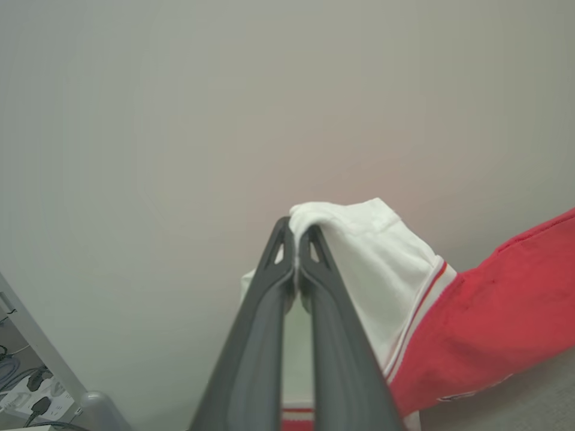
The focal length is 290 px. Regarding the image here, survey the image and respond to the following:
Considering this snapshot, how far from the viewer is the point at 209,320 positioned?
1.441 ft

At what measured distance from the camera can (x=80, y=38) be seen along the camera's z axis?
277 mm

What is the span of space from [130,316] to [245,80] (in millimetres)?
354

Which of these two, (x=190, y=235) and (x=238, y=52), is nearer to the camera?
(x=238, y=52)

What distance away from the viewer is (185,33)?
295 mm

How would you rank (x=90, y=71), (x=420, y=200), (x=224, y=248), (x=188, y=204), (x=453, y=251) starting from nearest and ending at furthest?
(x=90, y=71) < (x=188, y=204) < (x=224, y=248) < (x=420, y=200) < (x=453, y=251)

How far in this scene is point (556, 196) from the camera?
495 millimetres

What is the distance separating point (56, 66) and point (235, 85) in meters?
0.18

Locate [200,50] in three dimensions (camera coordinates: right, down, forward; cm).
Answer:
(-9.3, -17.8, 30.4)

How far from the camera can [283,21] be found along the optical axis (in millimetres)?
310

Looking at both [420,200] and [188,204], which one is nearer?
[188,204]

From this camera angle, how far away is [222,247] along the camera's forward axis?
0.40 meters

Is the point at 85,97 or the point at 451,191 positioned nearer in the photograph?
the point at 85,97

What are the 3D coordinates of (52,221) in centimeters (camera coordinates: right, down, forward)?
(-28.1, 0.7, 33.9)

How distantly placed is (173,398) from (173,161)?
40.0 cm

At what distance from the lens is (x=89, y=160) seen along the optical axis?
1.058 ft

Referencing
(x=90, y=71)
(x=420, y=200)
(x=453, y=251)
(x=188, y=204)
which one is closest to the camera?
(x=90, y=71)

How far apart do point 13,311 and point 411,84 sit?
60.1 centimetres

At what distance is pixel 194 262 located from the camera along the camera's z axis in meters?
0.40

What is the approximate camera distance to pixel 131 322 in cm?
41.4

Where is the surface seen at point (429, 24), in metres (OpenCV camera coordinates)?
(0.175, -0.234, 0.344)

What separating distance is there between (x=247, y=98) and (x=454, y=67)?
275 mm

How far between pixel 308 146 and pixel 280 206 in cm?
8.7
